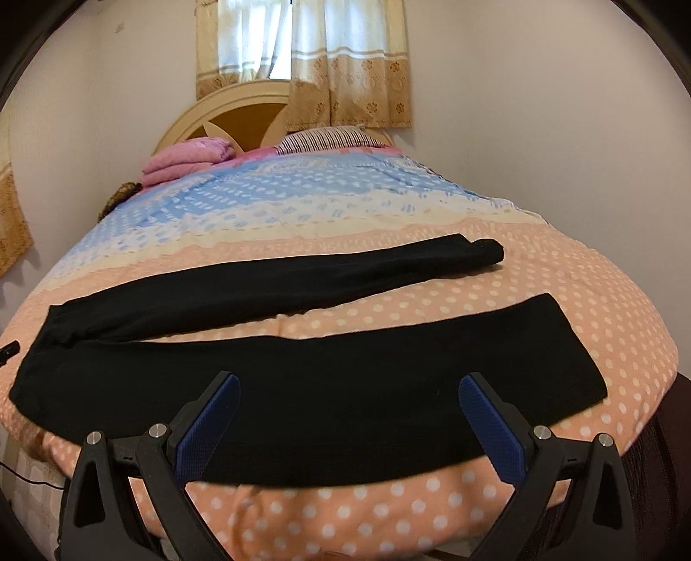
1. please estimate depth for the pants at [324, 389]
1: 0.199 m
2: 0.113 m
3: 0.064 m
1
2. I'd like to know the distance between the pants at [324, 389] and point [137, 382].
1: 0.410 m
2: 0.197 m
2
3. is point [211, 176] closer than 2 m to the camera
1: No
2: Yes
2
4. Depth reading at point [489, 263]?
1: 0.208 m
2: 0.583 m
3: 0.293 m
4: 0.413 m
3
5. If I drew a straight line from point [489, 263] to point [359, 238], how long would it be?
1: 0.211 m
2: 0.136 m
1
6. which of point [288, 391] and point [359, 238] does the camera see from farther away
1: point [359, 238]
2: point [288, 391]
1
